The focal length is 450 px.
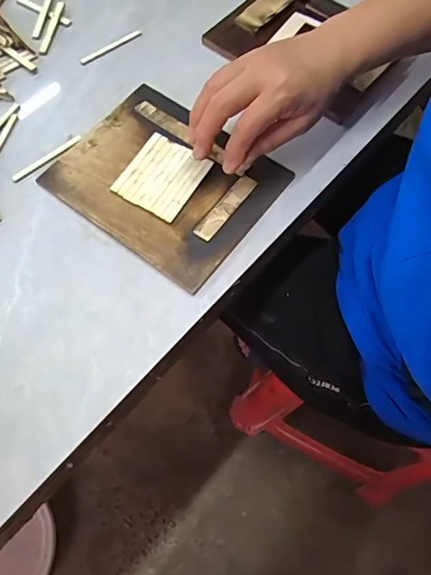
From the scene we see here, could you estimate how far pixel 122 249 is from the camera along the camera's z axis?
0.41m

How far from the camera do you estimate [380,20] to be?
38.8 cm

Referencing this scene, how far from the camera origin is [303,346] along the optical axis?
50.1cm

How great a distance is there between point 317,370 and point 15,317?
1.023ft

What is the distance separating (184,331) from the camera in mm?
383

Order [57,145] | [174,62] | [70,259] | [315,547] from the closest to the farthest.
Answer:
1. [70,259]
2. [57,145]
3. [174,62]
4. [315,547]

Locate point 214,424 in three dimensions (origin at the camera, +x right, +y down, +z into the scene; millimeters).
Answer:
(-2, 308, 1013)

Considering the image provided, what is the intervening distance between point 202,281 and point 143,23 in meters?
0.34

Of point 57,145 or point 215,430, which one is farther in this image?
point 215,430

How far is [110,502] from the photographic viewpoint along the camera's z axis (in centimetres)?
95.1

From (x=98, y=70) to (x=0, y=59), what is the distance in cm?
10.8

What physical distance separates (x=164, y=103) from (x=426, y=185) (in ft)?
0.93

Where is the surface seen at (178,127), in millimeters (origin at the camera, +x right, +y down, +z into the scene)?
(-38, -164, 464)

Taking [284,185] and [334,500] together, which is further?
[334,500]

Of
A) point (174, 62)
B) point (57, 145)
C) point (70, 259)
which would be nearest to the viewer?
point (70, 259)

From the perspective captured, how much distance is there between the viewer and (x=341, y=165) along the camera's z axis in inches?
17.88

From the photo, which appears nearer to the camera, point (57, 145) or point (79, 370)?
point (79, 370)

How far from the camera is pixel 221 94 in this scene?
0.37m

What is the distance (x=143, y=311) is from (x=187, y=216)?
0.324 ft

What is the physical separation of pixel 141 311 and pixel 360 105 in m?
0.33

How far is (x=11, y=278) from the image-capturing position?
40.4 cm

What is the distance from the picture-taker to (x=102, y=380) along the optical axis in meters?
0.37

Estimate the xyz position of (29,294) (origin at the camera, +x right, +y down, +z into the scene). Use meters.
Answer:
(-0.164, 0.006, 0.397)
